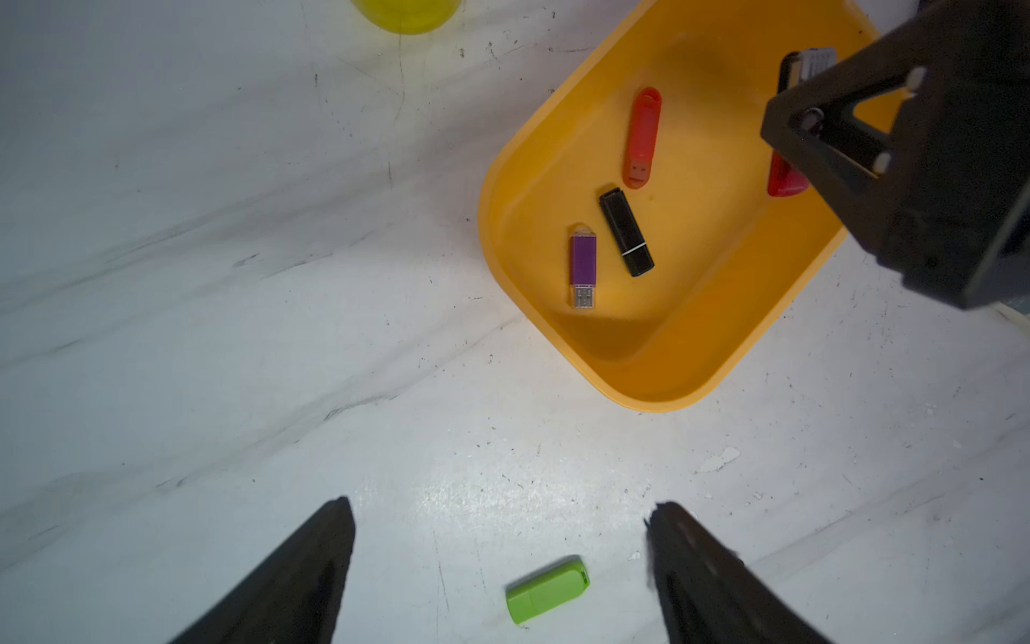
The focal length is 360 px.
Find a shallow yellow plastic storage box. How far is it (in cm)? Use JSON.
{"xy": [738, 247], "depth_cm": 25.9}
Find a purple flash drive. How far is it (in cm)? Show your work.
Location: (585, 240)
Edge pixels: (582, 226), (582, 308)
Span in pixels = 308 - 226 = 82 px
Physical span: about 5.2 cm
Distance = focal length * physical span / span in pixels = 360 * 5.2 / 82 = 22.8 cm
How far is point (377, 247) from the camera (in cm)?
24.0
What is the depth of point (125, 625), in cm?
22.8
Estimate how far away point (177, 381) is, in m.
0.229
